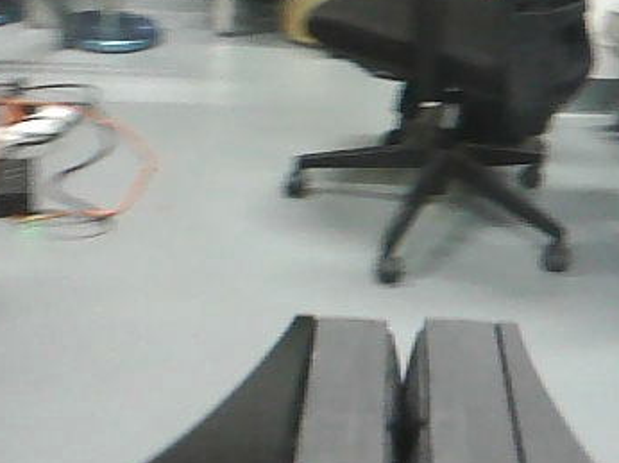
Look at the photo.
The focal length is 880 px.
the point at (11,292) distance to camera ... 62.1 inches
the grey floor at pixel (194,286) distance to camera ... 64.6 inches
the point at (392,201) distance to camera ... 79.5 inches
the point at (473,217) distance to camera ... 78.5 inches
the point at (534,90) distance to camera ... 63.3 inches
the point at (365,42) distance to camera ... 64.1 inches
